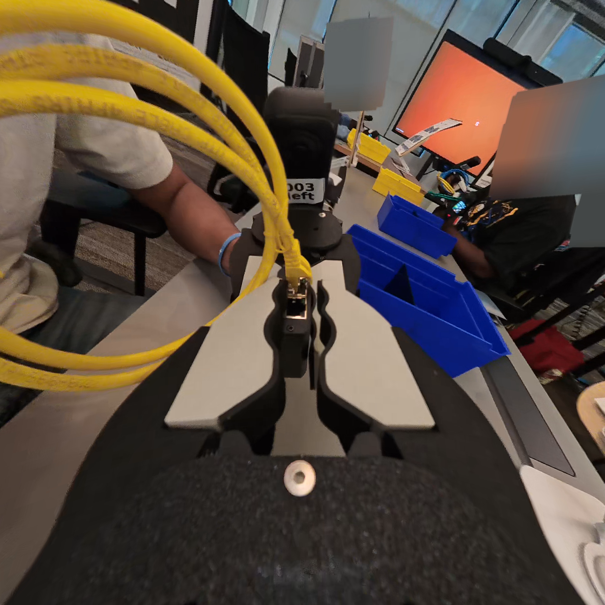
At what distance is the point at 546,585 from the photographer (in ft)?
0.133

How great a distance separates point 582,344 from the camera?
7.528ft

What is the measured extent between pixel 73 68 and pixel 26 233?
37.9 centimetres

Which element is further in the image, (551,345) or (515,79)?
(515,79)

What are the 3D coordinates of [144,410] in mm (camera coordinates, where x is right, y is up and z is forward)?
(-40, -28, 65)

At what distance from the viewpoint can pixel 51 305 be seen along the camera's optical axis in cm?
33.2

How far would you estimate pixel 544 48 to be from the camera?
3304 mm

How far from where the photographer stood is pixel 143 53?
43.5 cm

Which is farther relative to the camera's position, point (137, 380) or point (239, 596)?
point (137, 380)

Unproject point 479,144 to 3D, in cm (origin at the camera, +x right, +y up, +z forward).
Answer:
(212.1, 188.7, 303.7)

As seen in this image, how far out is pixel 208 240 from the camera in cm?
37.7

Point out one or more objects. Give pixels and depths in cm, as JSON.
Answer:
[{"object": "plug", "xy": [294, 262], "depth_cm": 12.7}, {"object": "switch", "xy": [294, 347], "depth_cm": 13.6}]

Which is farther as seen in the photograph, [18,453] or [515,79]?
[515,79]

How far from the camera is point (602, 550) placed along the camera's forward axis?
1.023 feet

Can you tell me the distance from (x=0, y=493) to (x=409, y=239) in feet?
3.546

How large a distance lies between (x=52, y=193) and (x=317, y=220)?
0.416 meters

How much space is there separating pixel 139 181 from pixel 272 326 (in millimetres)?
383

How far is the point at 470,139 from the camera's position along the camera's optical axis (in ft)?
9.943
